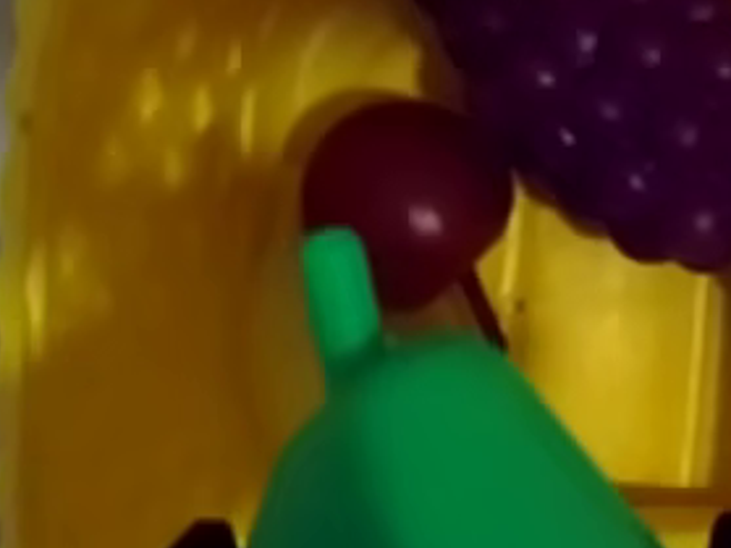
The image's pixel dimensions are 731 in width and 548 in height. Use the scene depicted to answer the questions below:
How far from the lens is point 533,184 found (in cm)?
23.6

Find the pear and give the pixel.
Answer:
[462,544]

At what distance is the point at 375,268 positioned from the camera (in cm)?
23.3

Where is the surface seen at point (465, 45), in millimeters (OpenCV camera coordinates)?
(22, -51, 224)

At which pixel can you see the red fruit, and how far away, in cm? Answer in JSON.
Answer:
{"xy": [404, 200], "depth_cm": 22.8}

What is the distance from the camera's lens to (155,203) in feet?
0.708

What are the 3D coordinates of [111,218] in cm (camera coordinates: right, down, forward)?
(-5.1, -1.1, 20.1)

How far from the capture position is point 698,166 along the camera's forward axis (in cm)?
22.0

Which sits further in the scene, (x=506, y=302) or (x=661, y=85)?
(x=506, y=302)

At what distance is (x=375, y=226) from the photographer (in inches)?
9.06

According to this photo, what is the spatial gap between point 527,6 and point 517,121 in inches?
1.03

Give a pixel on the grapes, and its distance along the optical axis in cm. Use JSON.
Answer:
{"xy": [619, 74], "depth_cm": 21.8}

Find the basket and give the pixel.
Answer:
(82,258)

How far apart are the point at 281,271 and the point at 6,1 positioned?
12.0 centimetres

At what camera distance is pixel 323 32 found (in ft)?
0.815

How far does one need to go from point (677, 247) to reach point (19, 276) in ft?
0.470

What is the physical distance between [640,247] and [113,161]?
0.391 ft

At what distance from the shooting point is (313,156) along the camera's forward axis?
23.6cm

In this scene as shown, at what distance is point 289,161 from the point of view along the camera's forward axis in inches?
9.97
